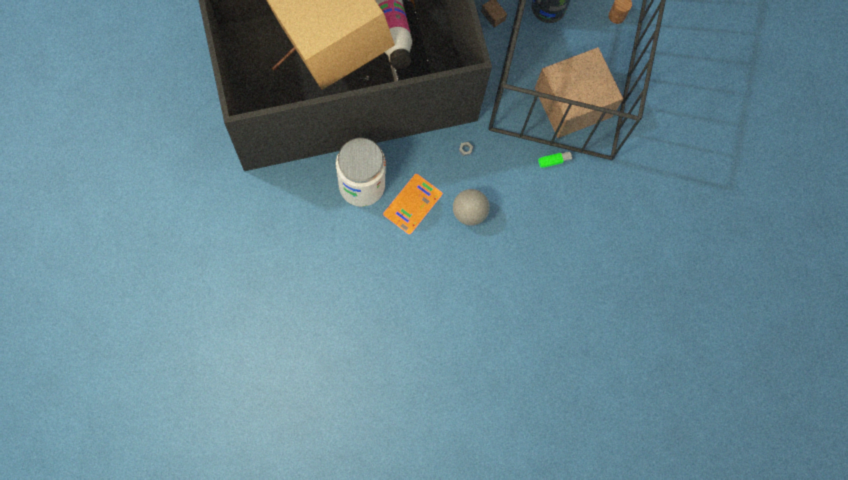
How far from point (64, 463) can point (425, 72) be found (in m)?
0.798

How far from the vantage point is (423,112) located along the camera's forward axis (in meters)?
1.587

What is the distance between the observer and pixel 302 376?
1579 millimetres

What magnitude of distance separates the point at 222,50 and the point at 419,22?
0.322 m

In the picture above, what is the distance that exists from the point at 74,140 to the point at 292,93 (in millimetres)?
349

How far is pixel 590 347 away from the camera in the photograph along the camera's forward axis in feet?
5.276

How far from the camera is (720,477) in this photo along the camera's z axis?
61.81 inches

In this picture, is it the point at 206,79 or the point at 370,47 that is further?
the point at 206,79

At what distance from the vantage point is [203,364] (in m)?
1.577

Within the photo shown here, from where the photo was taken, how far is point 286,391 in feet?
5.159

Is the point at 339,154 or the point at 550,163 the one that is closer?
the point at 339,154

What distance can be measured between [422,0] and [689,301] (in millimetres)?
649

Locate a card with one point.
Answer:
[412, 204]

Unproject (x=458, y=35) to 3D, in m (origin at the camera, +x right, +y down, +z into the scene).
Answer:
(0.054, -0.319, 1.638)

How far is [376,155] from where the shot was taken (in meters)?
1.527

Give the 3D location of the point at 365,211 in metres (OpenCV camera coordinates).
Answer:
(-0.091, -0.045, 1.644)

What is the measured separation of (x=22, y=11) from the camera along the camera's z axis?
5.575 ft

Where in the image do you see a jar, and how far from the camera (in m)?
(361, 171), 1.520 m
